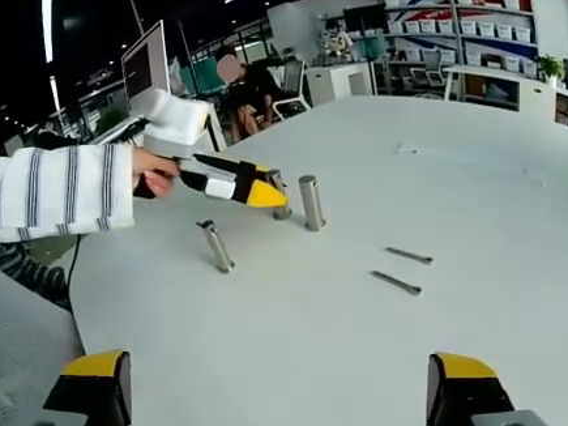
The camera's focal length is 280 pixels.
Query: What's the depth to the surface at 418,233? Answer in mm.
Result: approx. 287 millimeters
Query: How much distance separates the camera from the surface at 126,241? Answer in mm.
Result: approx. 423 millimeters
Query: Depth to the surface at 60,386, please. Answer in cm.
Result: approx. 5.4 centimeters
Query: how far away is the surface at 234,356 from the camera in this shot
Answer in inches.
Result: approx. 8.1 inches
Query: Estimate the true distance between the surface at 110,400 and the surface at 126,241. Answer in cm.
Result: approx. 42.7 centimeters
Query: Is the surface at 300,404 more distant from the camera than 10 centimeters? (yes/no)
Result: yes
